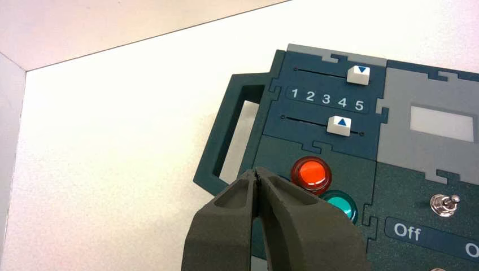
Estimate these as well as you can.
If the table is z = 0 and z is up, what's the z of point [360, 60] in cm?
~8.9 centimeters
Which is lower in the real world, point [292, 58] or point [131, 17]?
point [131, 17]
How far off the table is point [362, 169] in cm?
~8.7 centimeters
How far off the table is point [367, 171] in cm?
~8.7 centimeters
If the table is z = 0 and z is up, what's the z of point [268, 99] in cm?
~8.9 centimeters
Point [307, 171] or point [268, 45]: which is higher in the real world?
point [307, 171]
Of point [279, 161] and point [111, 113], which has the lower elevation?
point [111, 113]
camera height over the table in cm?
~29.4 centimeters
